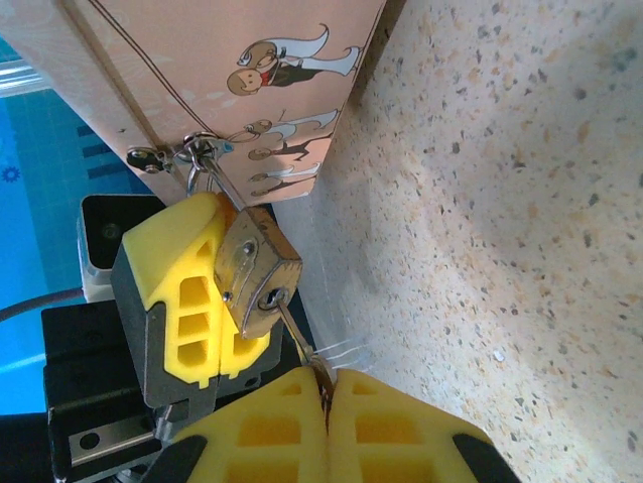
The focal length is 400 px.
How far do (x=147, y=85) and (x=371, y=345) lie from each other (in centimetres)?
21.4

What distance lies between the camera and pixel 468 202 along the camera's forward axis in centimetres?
11.1

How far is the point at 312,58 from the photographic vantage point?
0.119m

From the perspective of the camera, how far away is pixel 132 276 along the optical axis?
12.1cm

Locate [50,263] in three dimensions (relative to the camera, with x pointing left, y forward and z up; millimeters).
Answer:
(470, 680, -39)

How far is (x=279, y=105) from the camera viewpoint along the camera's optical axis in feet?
0.451

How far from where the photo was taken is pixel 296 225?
458 millimetres

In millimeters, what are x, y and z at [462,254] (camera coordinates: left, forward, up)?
(-43, 122, -4)

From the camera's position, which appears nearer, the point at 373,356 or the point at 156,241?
the point at 156,241

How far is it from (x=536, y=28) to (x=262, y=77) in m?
0.075

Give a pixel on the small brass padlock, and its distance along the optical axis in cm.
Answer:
(260, 271), 11.0 cm

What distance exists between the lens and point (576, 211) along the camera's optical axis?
2.98 inches

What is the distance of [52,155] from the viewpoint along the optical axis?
71.8 cm

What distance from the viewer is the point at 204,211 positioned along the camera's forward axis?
0.405 feet

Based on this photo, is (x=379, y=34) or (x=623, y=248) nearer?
(x=623, y=248)

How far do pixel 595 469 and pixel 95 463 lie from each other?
151mm

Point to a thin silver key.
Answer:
[298, 336]

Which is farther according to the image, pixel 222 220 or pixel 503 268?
pixel 222 220
